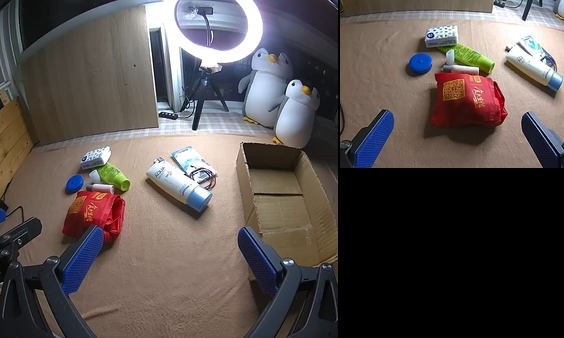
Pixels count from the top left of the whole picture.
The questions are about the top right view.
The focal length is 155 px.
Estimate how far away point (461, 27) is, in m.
0.427
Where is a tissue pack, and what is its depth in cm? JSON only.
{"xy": [441, 36], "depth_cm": 34.7}
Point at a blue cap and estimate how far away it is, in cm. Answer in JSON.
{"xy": [554, 81], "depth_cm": 29.0}
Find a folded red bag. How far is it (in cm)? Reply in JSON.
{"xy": [468, 101], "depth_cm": 23.5}
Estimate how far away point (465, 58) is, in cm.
33.9
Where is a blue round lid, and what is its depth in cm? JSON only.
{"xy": [419, 64], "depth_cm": 32.2}
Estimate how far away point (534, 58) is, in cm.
33.0
